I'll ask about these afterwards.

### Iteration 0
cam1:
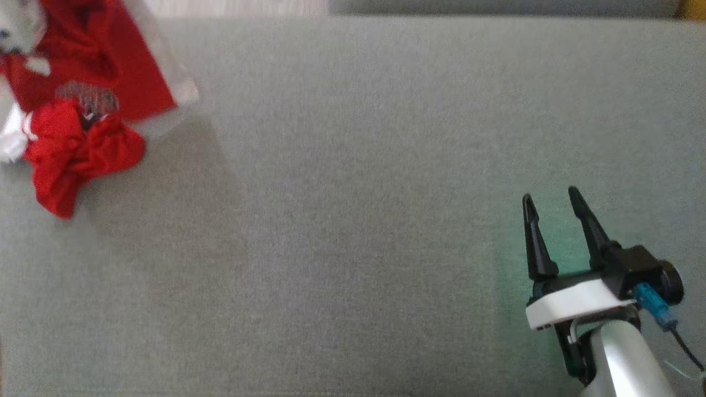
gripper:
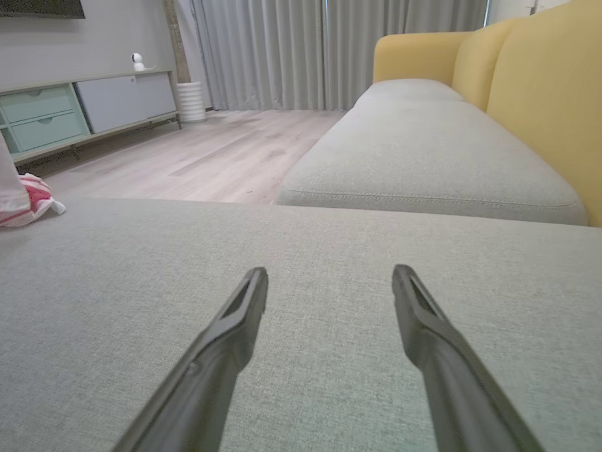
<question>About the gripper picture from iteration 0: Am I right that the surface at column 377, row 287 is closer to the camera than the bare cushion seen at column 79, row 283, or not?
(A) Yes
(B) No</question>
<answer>(A) Yes</answer>
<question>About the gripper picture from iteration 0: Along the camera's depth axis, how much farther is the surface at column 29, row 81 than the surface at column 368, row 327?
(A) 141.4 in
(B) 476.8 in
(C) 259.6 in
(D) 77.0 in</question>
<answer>(D) 77.0 in</answer>

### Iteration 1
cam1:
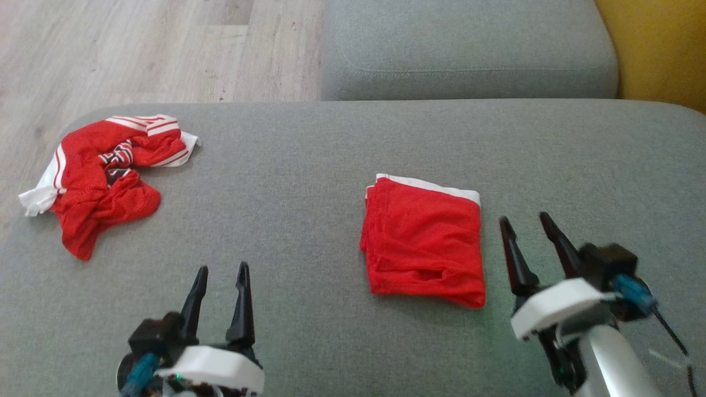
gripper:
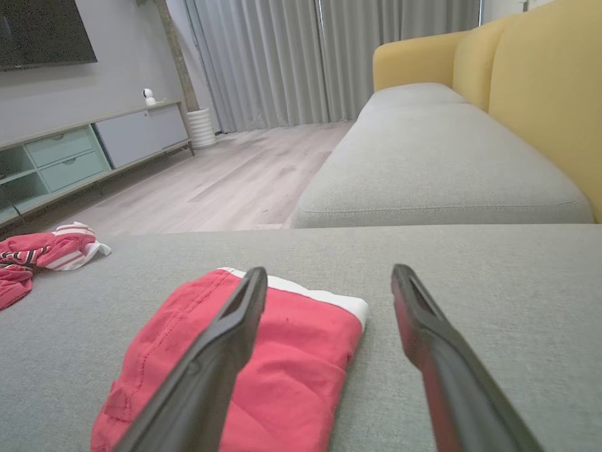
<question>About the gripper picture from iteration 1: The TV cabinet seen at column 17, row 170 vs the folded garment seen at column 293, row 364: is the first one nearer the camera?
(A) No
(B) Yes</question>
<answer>(A) No</answer>
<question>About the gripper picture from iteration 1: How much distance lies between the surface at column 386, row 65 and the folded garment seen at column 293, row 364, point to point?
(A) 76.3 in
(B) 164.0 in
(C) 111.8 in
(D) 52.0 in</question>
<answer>(C) 111.8 in</answer>
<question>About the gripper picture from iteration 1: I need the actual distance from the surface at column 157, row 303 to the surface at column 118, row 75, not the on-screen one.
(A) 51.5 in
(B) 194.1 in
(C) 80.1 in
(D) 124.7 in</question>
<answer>(D) 124.7 in</answer>
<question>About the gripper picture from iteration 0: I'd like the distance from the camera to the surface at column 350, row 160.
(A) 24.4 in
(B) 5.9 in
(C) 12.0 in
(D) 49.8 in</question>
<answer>(A) 24.4 in</answer>
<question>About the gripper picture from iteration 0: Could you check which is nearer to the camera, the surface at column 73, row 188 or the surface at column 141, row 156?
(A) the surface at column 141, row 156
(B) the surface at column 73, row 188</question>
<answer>(B) the surface at column 73, row 188</answer>
